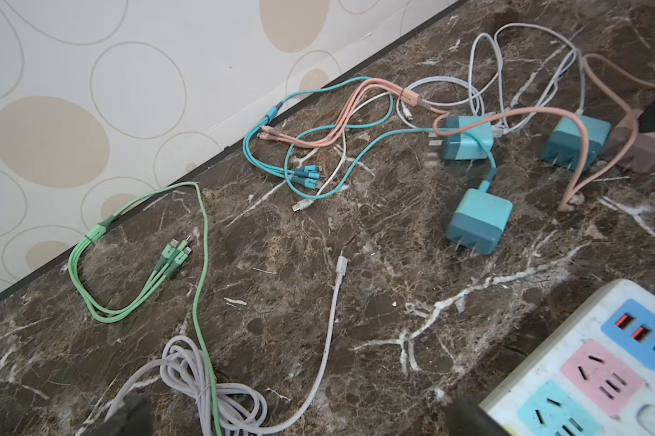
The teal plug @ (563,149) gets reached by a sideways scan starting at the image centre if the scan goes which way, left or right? right
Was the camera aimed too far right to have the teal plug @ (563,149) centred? no
